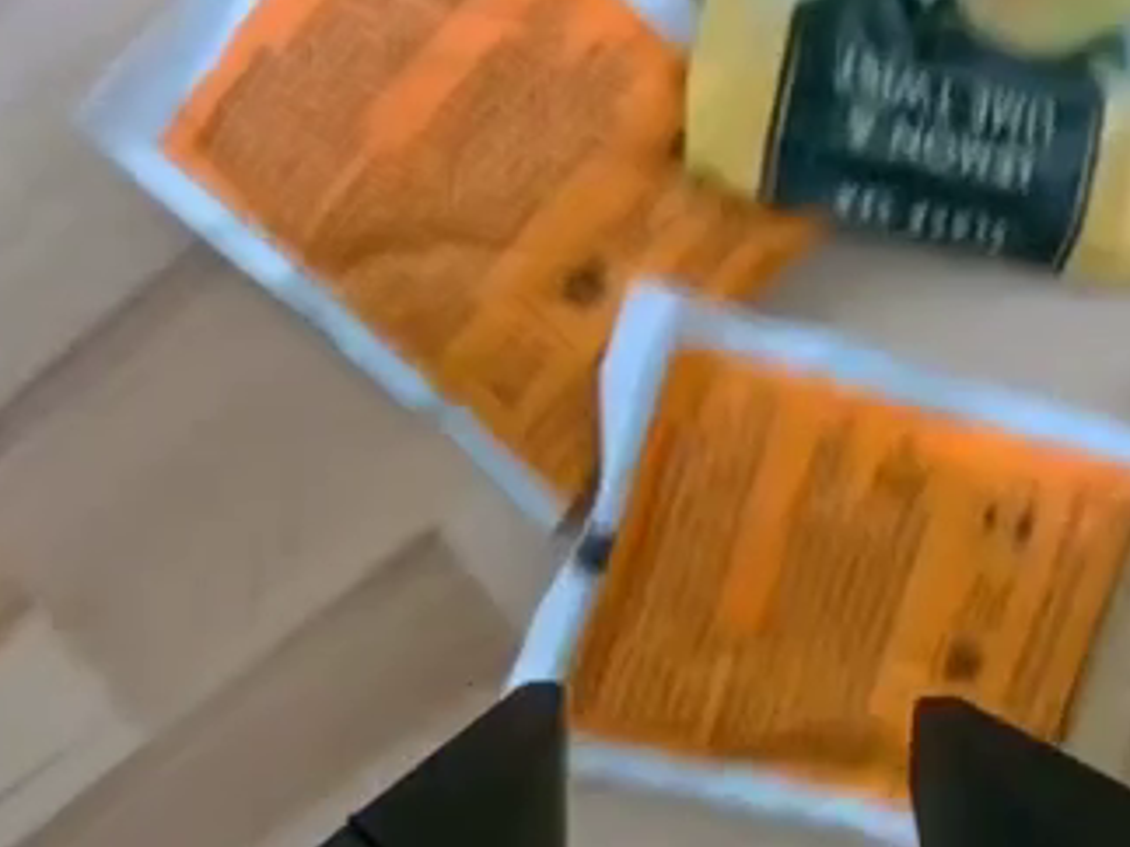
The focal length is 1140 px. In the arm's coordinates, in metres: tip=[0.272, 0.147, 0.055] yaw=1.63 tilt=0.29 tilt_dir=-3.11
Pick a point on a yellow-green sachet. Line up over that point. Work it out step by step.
Yellow-green sachet: at (974, 61)
Where the gripper would land: (723, 663)
Error right in the image: about 0.031 m
Error up in the image: about 0.077 m
Image right, in the arm's axes = (cos(yaw), sin(yaw)) = (cos(1.63), sin(1.63)) = (-0.059, 0.998)
Image up, in the arm's axes = (-sin(yaw), cos(yaw)) = (-0.998, -0.059)
Move = error right * image right + error up * image up = 0.031 * (-0.059, 0.998) + 0.077 * (-0.998, -0.059) = (-0.079, 0.026) m
New position = tip + move = (0.272, 0.147) + (-0.079, 0.026) = (0.193, 0.173) m
Distance to move = sqrt((-0.079)^2 + 0.026^2) = 0.083 m
Lined up before the move (within 0.02 m)? 0.083 >= 0.02, so no
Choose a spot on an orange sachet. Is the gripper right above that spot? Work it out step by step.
Orange sachet: at (851, 561)
Where the gripper would land: (723, 663)
Error right in the image: about 0.017 m
Error up in the image: about 0.014 m
Image right, in the arm's axes = (cos(yaw), sin(yaw)) = (cos(1.63), sin(1.63)) = (-0.059, 0.998)
Image up, in the arm's axes = (-sin(yaw), cos(yaw)) = (-0.998, -0.059)
Move = error right * image right + error up * image up = 0.017 * (-0.059, 0.998) + 0.014 * (-0.998, -0.059) = (-0.015, 0.016) m
New position = tip + move = (0.272, 0.147) + (-0.015, 0.016) = (0.257, 0.163) m
Distance to move = sqrt((-0.015)^2 + 0.016^2) = 0.022 m
Lined up (within 0.02 m)? 0.022 >= 0.02, so no
